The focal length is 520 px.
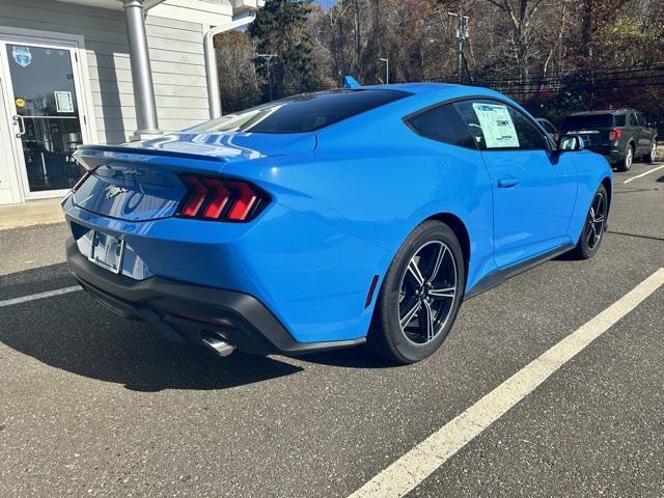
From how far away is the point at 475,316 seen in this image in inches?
135

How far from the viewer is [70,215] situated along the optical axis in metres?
2.65

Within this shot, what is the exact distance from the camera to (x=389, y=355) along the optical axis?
260cm

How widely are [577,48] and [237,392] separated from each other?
110 feet

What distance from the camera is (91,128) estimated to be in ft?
29.3

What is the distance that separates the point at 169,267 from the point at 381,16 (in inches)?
2450

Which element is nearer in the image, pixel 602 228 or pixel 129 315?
pixel 129 315

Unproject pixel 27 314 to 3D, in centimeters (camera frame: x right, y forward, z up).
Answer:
(-207, 353, -45)

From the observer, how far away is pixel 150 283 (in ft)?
7.04

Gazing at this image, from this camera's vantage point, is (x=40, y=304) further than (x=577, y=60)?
No

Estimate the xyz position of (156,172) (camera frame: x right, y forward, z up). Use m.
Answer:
(-0.74, 2.18, 0.32)

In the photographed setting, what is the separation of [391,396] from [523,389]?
639 mm

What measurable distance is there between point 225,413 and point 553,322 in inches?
84.9

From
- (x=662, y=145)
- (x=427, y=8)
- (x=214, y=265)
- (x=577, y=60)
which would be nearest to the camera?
(x=214, y=265)

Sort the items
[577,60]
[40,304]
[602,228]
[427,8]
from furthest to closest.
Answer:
[427,8] → [577,60] → [602,228] → [40,304]

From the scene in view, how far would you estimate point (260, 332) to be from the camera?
2.04 m

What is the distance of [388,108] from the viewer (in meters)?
2.66

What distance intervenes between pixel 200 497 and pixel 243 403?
2.04 feet

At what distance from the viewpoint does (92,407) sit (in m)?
2.37

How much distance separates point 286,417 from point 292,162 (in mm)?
1113

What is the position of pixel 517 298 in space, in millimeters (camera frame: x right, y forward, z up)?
(1347, 3764, -358)

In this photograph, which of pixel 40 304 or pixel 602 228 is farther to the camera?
pixel 602 228

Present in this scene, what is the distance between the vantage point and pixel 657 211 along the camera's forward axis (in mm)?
7383
